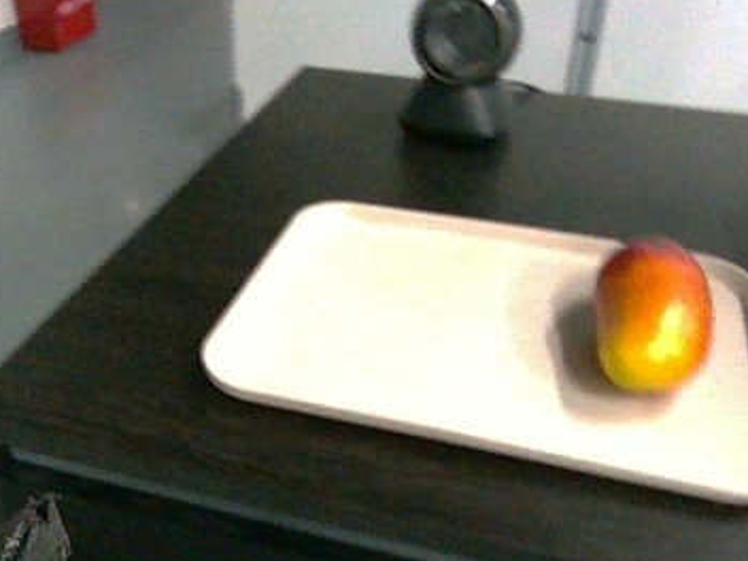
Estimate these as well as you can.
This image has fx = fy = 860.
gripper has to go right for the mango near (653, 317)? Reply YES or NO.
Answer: YES
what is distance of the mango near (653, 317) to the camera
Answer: 43.4 centimeters
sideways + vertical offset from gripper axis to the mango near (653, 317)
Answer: 15.8 centimeters to the right, then 15.1 centimeters down
